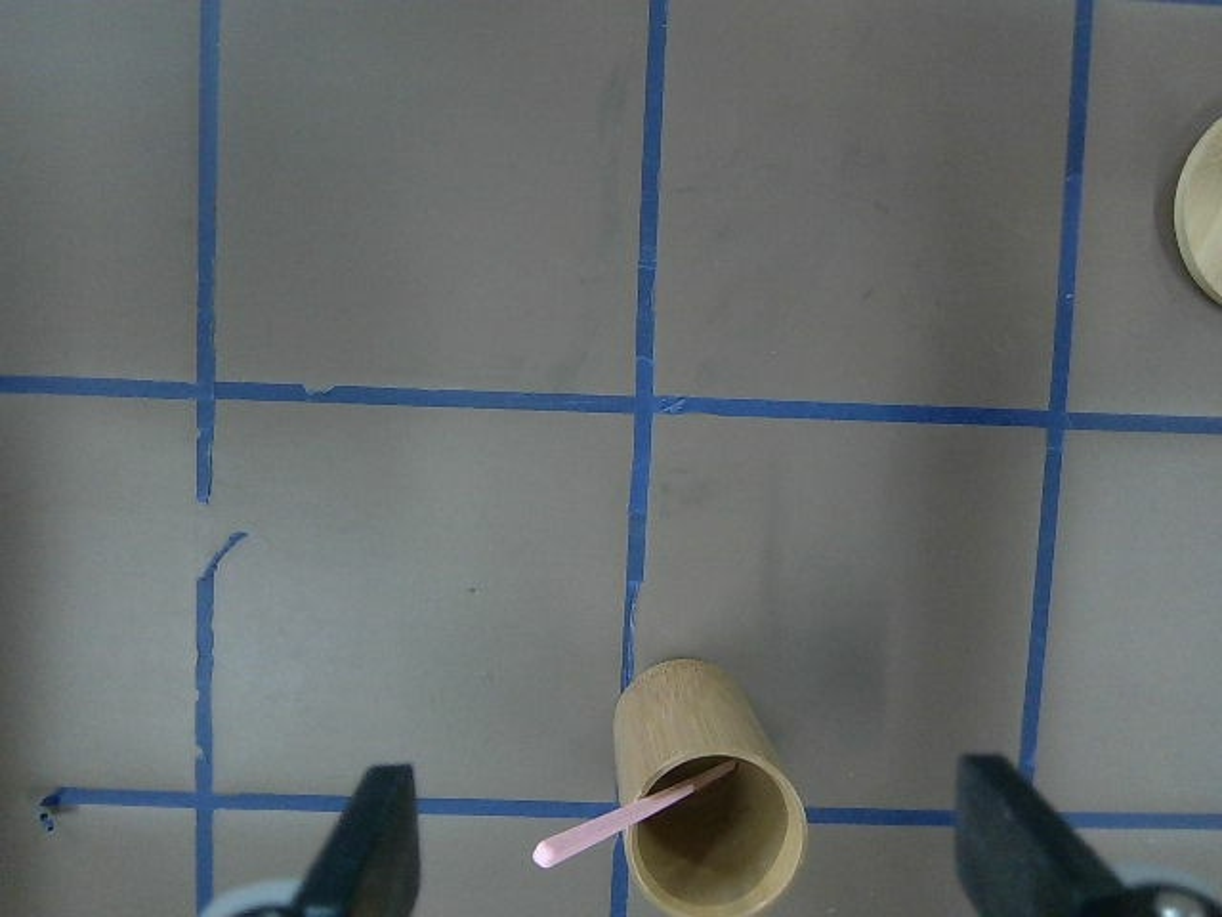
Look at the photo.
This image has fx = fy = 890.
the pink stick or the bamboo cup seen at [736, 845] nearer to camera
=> pink stick
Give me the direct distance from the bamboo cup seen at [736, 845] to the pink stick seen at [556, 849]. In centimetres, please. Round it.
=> 17
